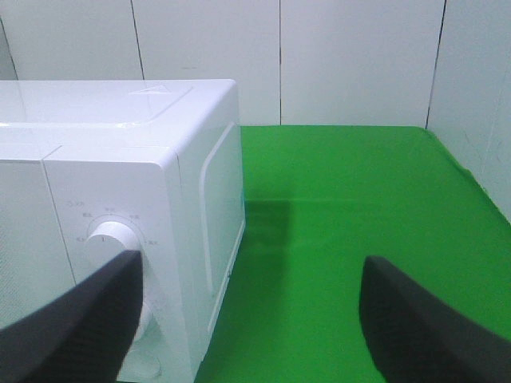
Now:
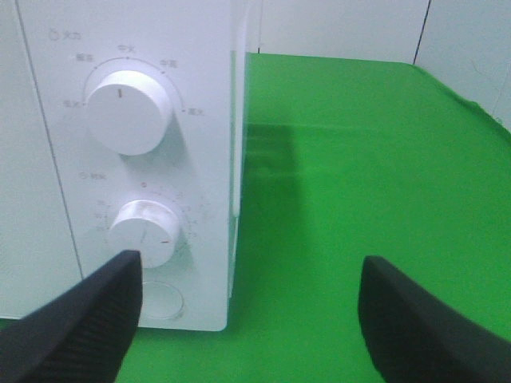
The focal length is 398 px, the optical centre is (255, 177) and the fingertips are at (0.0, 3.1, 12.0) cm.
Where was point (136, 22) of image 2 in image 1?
[114, 196]
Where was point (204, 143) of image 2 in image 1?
[161, 259]
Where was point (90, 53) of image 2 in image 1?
[90, 212]
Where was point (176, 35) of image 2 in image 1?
[137, 201]
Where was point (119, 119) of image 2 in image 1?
[104, 253]
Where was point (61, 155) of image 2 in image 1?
[75, 269]
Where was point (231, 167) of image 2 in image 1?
[186, 271]
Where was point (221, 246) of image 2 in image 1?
[181, 326]
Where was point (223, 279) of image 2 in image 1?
[186, 348]
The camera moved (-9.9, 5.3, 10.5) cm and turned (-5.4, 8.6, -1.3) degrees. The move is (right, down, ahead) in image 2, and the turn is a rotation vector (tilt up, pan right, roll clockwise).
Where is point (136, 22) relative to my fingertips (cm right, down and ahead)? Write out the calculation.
Match in image 1: (114, 196)
Lens distortion: small
With the camera's turn undone = (114, 196) rotated by (5.4, -8.6, 1.3) degrees = (42, 154)
Parallax in y = 154 - 22 = 132 px
Pixels from centre = 154 - 177 = -23 px
Depth = (focal length * move down - pixels from centre * move ahead) / parallax = (398 * 5.3 - (-23) * 10.5) / 132 = (2109.4 - (-241.5)) / 132 = 2350.9 / 132 = 17.8 cm
Right of the camera = (x - centre x) * depth / focal length = (136 - 255) * 17.8 / 398 = -5.3 cm
Down from the camera = (y - centre y) * depth / focal length = (22 - 177) * 17.8 / 398 = -6.9 cm
From the fingertips = (right, down, depth) - fingertips = (-5.3, -6.9, 17.8) - (0.0, 3.1, 12.0) = (-5.3, -10.0, 5.8) cm
Between the fingers? no
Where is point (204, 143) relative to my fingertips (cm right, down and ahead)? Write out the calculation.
Match in image 1: (161, 259)
Lens distortion: small
With the camera's turn undone = (161, 259) rotated by (5.4, -8.6, 1.3) degrees = (96, 221)
Parallax in x = 96 - 204 = -108 px
Pixels from centre = 96 - 255 = -159 px
Depth = (focal length * move right - pixels from centre * move ahead) / parallax = (398 * (-9.9) - (-159) * 10.5) / (-108) = (-3940.2 - (-1669.5)) / (-108) = -2270.7 / (-108) = 21.0 cm
Right of the camera = (x - centre x) * depth / focal length = (204 - 255) * 21.0 / 398 = -2.7 cm
Down from the camera = (y - centre y) * depth / focal length = (143 - 177) * 21.0 / 398 = -1.8 cm
From the fingertips = (right, down, depth) - fingertips = (-2.7, -1.8, 21.0) - (0.0, 3.1, 12.0) = (-2.7, -4.9, 9.0) cm
Between the fingers? no
